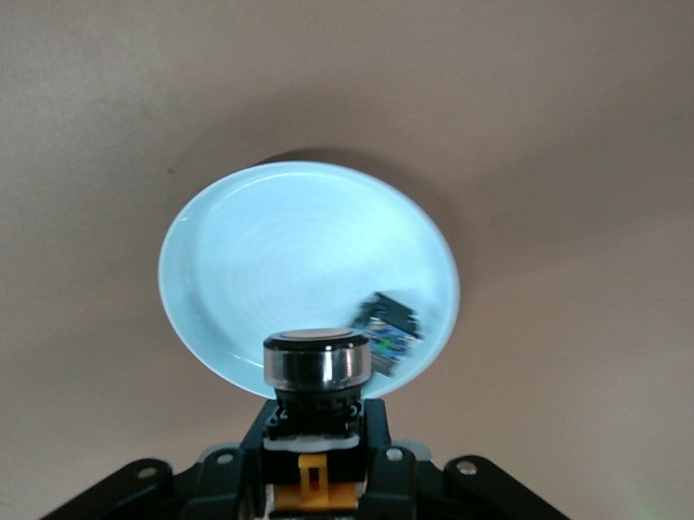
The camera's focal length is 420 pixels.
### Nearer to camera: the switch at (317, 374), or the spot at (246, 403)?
The switch at (317, 374)

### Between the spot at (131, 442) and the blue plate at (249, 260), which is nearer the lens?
The blue plate at (249, 260)

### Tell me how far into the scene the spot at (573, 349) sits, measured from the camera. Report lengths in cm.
~30cm

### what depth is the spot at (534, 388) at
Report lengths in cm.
~32cm

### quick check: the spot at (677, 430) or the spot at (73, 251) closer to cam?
The spot at (73, 251)

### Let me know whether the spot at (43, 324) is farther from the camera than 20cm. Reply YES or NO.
YES

